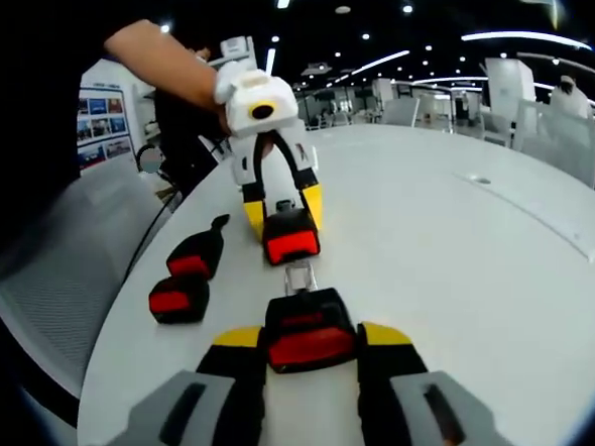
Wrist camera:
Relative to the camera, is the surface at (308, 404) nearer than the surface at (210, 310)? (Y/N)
Y

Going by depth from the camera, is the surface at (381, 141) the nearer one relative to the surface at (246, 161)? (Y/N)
N

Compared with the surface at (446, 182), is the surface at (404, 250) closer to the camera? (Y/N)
Y

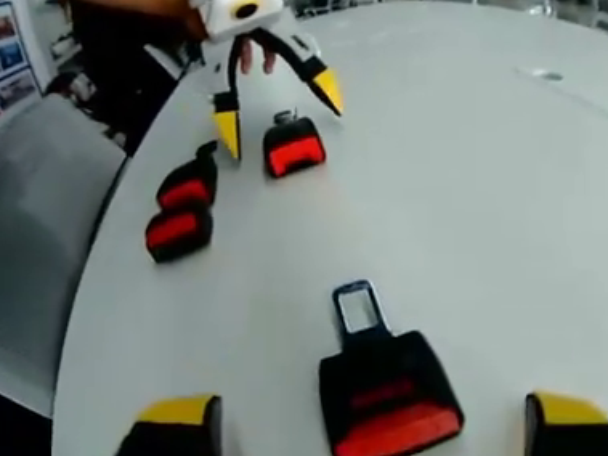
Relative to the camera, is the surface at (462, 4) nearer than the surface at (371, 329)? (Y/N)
N

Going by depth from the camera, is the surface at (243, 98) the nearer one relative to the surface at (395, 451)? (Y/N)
N

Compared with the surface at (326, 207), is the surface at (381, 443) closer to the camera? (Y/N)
Y

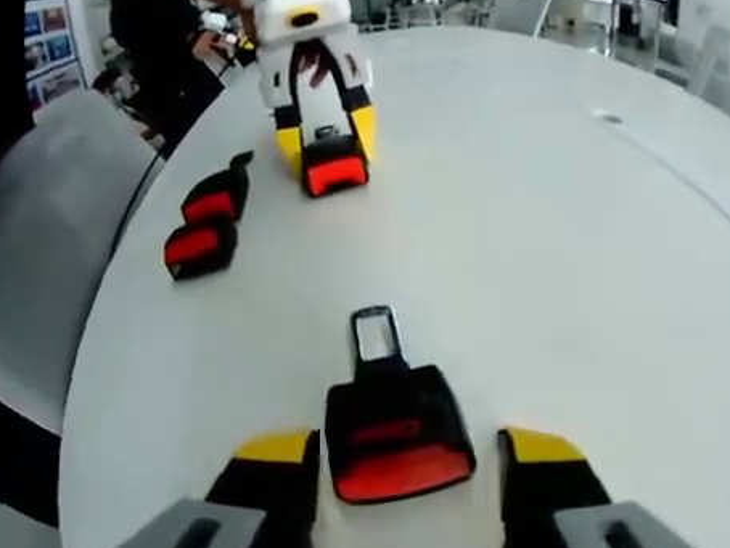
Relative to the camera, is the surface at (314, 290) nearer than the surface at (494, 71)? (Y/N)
Y

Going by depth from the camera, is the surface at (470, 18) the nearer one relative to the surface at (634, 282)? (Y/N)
N

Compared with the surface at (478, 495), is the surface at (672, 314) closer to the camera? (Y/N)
N

